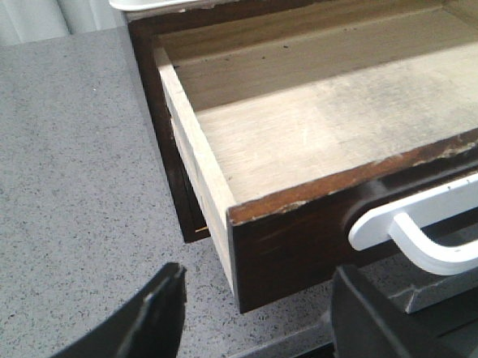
Relative to the white handle at pixel (398,220), does the gripper go away from or toward it when sliding slightly right in the camera's view?
A. toward B. away from
A. toward
Would taping a card over the right half of the image leave the white handle at pixel (398,220) mostly uncovered?
A. yes B. no
B. no
